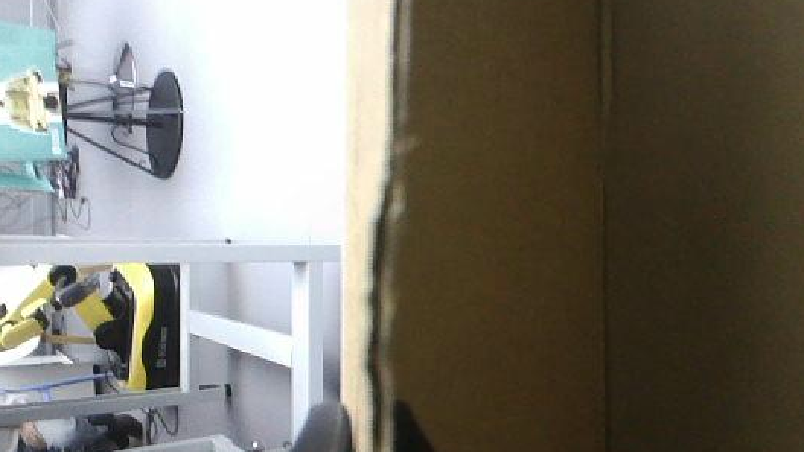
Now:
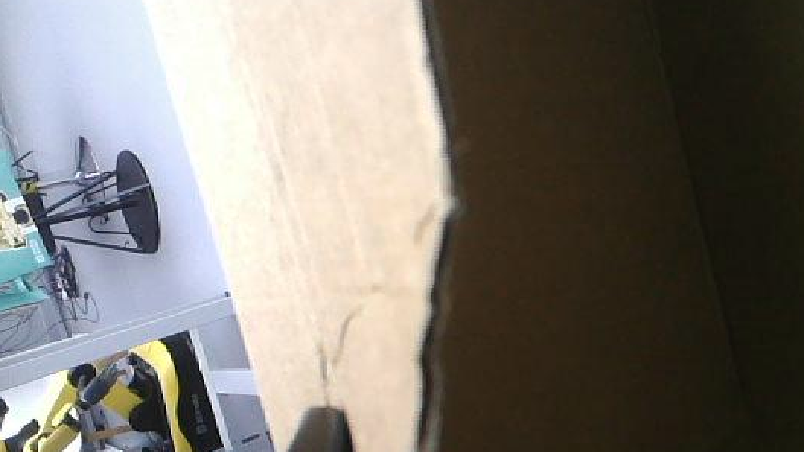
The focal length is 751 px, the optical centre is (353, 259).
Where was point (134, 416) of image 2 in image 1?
[101, 331]
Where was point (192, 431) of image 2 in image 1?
[152, 362]
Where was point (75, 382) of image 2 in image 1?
[54, 281]
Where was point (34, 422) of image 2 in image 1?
[2, 307]
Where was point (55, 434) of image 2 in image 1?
[21, 325]
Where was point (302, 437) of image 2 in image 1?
on the gripper
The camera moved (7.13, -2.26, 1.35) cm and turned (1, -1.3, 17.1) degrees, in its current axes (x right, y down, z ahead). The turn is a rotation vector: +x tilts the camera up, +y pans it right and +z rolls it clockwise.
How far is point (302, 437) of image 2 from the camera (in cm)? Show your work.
In image 1: it moves with the camera, so can't triangulate
Depth ≈ 10.2 cm
